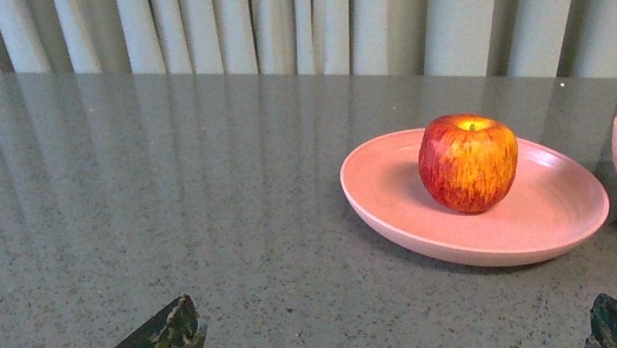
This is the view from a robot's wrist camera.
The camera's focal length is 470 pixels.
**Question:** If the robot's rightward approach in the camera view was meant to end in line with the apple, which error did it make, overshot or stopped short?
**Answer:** Stopped short.

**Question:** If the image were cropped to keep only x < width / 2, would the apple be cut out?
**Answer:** Yes.

